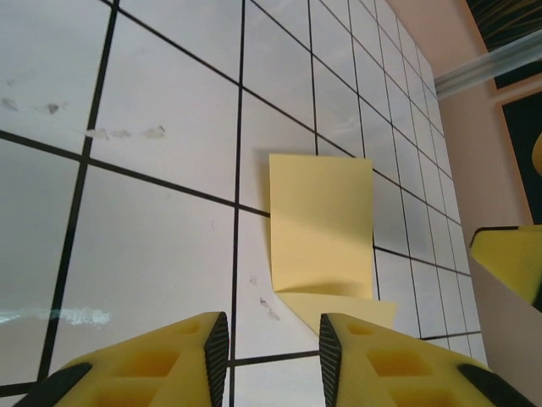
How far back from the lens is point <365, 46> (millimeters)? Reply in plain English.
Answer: Along the camera's viewing axis, point <365, 46> is 496 mm out.
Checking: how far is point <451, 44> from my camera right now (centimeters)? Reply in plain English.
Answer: Point <451, 44> lies at roughly 74.2 cm from the camera.
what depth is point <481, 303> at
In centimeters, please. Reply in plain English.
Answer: The depth of point <481, 303> is 66.0 cm.
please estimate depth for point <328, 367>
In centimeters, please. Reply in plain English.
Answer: From where the picture was taken, point <328, 367> is about 8.3 cm away.
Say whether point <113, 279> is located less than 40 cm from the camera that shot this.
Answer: Yes.
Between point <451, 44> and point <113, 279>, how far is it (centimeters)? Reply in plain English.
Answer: The estimated distance from point <451, 44> to point <113, 279> is 85.3 cm.
